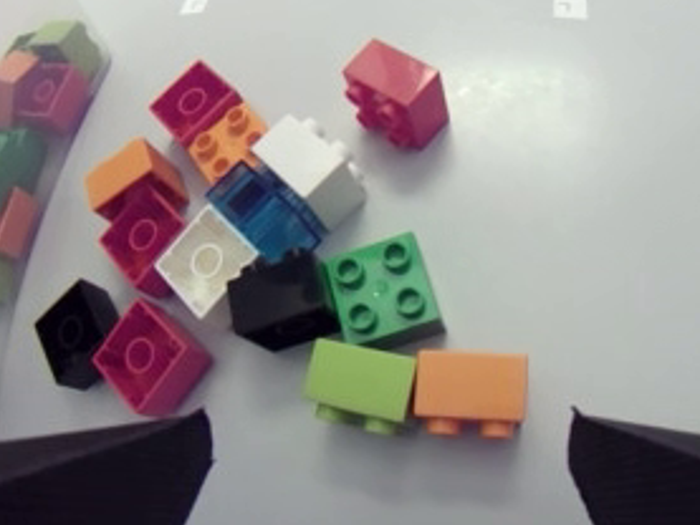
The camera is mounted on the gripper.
1. Is the square orange plastic brick at (471,382) lost if only the left half of the frame is kept?
yes
2. After the wrist spins the camera half a turn around its viewing axis, where would the square orange plastic brick at (471,382) be relative to the green brick at (357,377): right or left?
left
